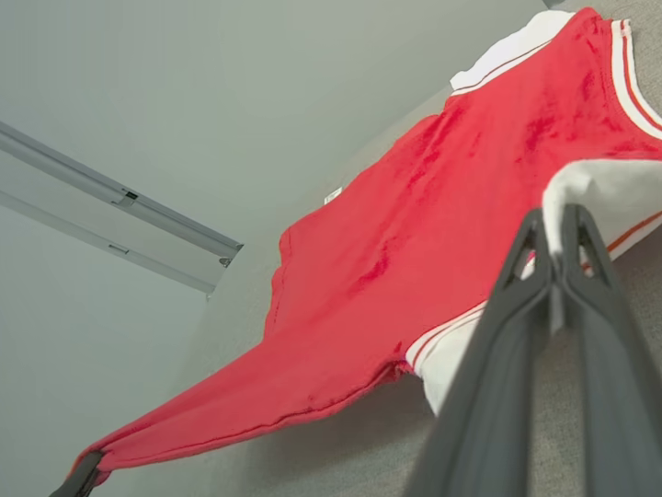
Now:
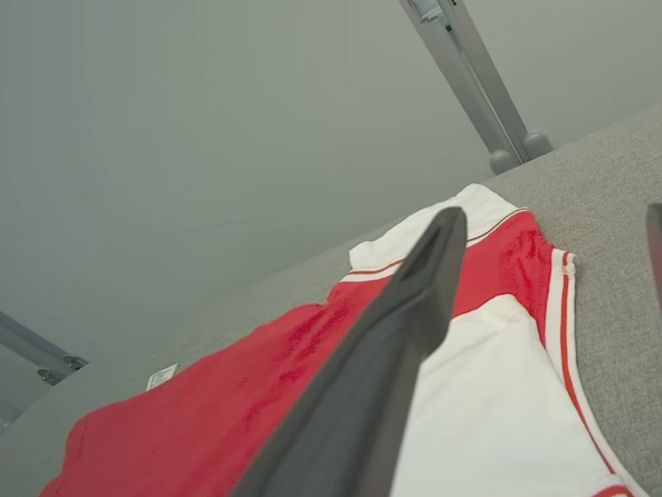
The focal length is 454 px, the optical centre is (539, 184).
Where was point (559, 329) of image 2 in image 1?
[623, 71]
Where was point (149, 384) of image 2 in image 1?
[325, 201]
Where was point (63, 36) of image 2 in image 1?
out of view
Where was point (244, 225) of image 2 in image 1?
[353, 108]
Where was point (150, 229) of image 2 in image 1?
[281, 122]
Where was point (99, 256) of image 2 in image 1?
[248, 152]
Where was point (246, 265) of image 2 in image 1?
[361, 143]
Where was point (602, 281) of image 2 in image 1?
[653, 34]
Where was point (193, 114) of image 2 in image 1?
[294, 12]
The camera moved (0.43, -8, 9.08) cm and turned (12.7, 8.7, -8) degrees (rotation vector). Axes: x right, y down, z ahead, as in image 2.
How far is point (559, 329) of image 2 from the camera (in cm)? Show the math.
Match in image 1: (623, 71)
Lens distortion: small
With the camera's turn undone = (623, 71) rotated by (-12.7, -8.7, 8) degrees = (559, 182)
Parallax in y = 182 - 329 = -147 px
Pixels from centre = 182 - 184 = -2 px
Depth = (focal length * move down - pixels from centre * move ahead) / parallax = (454 * (-8) - (-2) * 9.08) / (-147) = (-3632 - (-18.16)) / (-147) = -3613.84 / (-147) = 24.6 cm
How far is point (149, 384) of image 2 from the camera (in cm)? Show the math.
Match in image 1: (325, 201)
Lens distortion: too large to triangulate
Estimated depth ~ 37.6 cm
